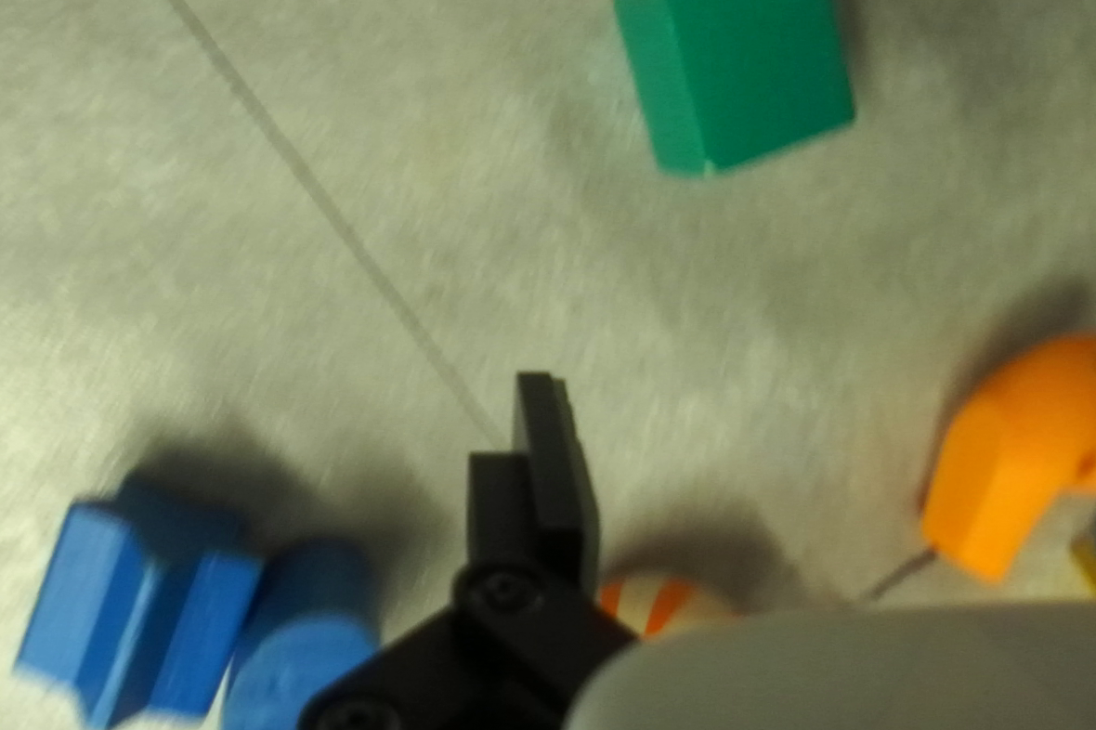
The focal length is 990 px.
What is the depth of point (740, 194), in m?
0.228
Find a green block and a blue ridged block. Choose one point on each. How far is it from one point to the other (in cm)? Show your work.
Green block: at (746, 50), depth ≈ 18.8 cm
Blue ridged block: at (130, 598), depth ≈ 20.2 cm
Difference across the image ≈ 16.2 cm
Depth difference = 20.2 - 18.8 = 1.4 cm
Straight-line distance = sqrt(difference across the image^2 + depth difference^2) = sqrt(16.2^2 + 1.4^2) = 16.3 cm
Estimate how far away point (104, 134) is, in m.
0.212
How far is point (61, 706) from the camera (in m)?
0.243
